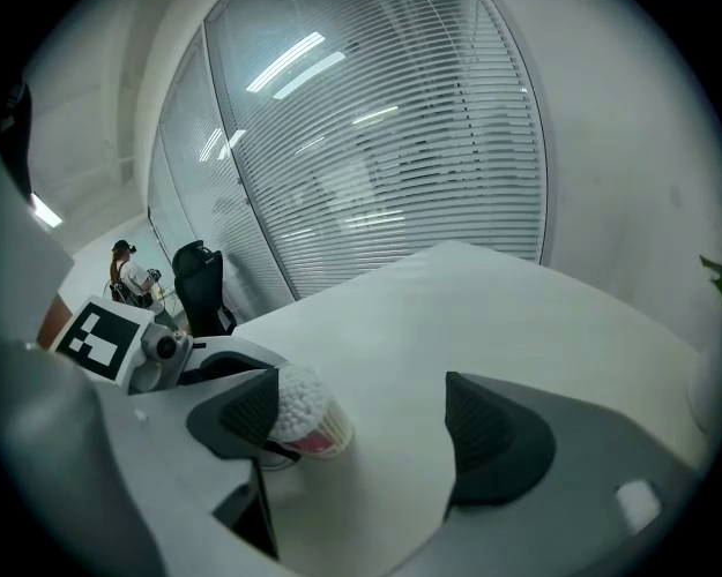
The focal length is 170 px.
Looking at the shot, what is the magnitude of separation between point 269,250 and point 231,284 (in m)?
0.797

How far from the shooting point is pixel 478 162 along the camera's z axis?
0.356 m

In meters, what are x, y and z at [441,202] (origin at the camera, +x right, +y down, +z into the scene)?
(0.239, -0.253, 0.457)

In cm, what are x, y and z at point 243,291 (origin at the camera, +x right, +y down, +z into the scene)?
(-96.4, 2.6, 127.0)

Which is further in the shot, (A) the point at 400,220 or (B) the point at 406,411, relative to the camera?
(A) the point at 400,220

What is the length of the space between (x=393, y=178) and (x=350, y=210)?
0.186 m

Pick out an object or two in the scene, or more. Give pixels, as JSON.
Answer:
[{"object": "container", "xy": [304, 417]}, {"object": "person", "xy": [128, 276]}]

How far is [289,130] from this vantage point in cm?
48.4

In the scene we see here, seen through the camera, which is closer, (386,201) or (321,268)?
(386,201)

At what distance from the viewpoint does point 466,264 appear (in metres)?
0.327

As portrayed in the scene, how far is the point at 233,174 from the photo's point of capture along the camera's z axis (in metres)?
0.665

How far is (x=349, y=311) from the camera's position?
0.964 feet

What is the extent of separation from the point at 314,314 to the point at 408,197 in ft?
1.430

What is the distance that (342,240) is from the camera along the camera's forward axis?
667mm

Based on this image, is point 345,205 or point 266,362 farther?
point 345,205

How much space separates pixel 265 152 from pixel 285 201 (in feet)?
0.773

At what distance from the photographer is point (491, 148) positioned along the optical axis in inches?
12.62

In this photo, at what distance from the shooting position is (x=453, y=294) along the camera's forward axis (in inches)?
10.16
